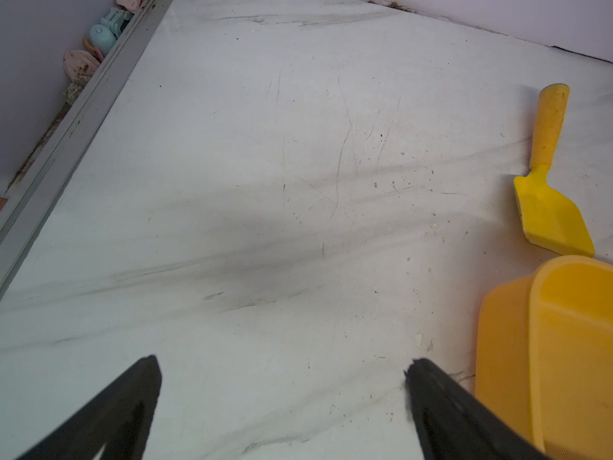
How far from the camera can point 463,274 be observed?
0.259m

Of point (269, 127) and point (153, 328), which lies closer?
point (153, 328)

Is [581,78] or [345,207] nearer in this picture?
[345,207]

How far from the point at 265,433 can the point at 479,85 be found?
43.7 centimetres

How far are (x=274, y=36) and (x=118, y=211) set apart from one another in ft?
0.910

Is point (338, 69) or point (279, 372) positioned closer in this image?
point (279, 372)

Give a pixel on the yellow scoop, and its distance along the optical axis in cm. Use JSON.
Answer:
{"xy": [546, 215], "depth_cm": 28.8}

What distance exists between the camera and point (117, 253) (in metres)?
0.218

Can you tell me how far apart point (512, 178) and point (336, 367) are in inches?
10.85

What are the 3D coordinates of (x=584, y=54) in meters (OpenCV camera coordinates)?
(0.400, -0.238, 0.402)

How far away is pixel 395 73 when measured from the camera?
33.9 centimetres

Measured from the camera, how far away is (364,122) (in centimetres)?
30.5

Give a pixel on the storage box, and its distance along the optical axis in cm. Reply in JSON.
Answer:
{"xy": [581, 358], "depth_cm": 24.4}

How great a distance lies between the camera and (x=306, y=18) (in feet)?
1.151

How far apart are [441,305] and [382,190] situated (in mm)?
116

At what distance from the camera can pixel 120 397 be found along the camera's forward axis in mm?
71

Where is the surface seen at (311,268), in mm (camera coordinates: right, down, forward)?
(4, 33, 240)

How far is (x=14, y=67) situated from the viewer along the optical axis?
24.5 centimetres

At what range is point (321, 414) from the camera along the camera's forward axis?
203 millimetres
